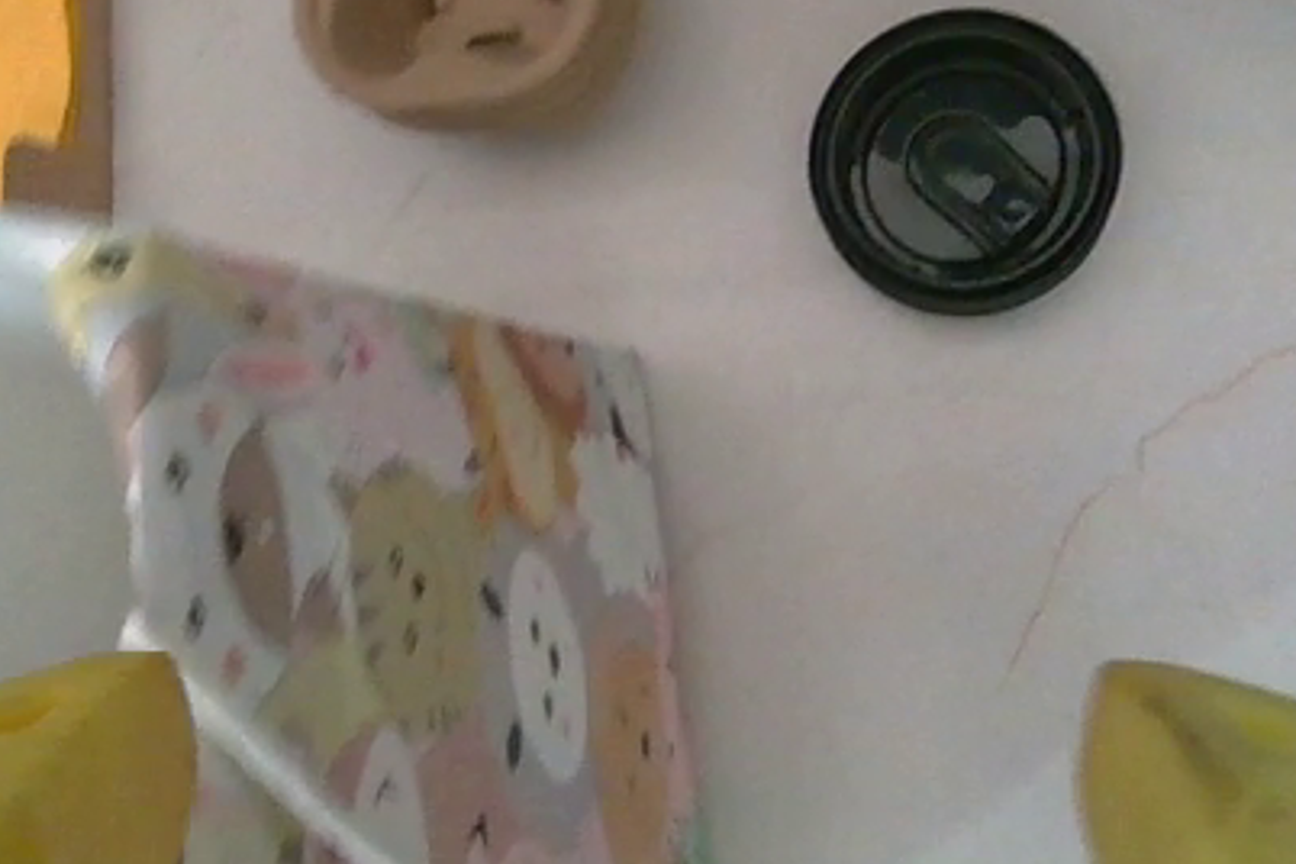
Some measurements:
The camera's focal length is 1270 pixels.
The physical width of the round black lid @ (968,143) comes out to 9 centimetres.
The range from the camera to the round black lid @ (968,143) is 39 centimetres.
